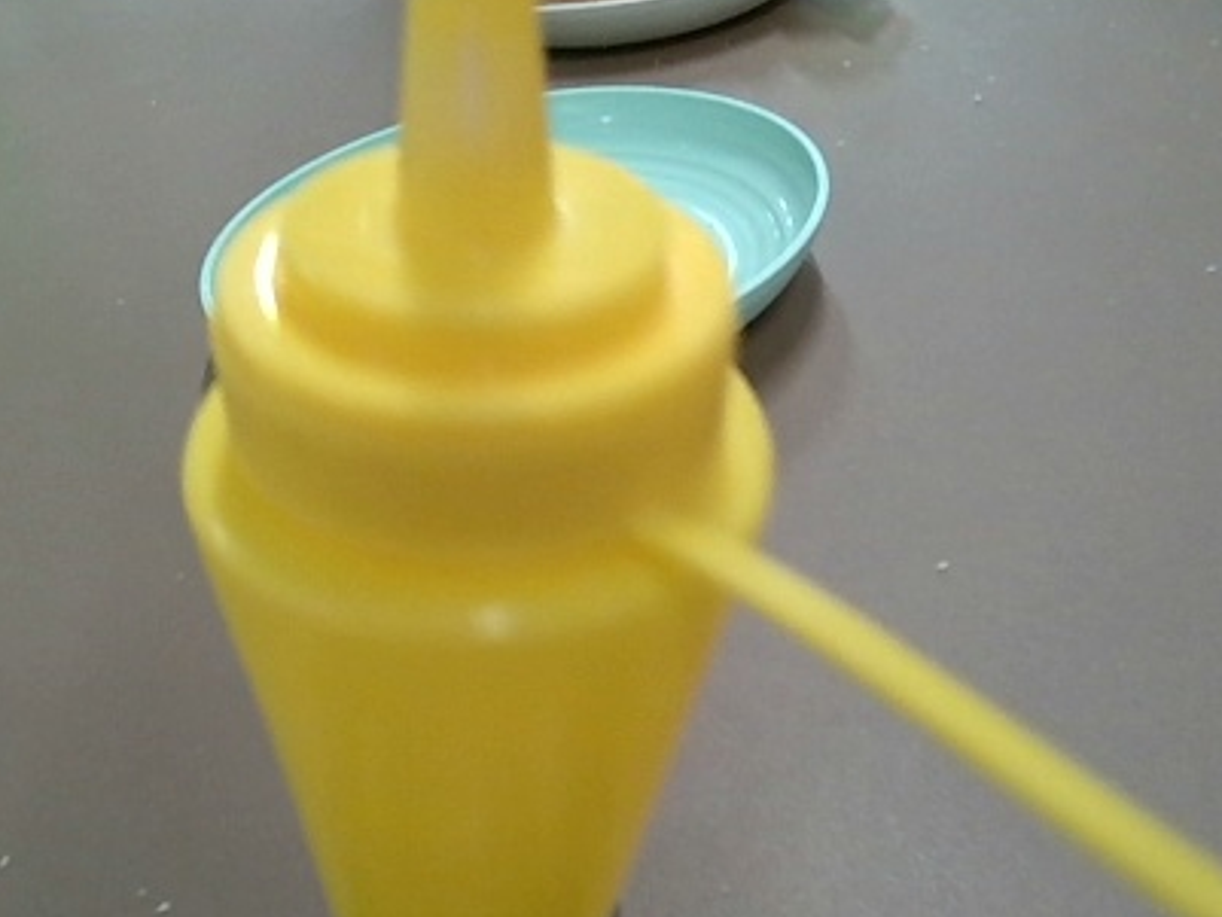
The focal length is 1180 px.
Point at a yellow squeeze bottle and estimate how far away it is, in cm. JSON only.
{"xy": [476, 339], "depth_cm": 6.9}
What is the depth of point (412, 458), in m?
0.069
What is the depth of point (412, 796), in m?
0.083
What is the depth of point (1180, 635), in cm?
23.7
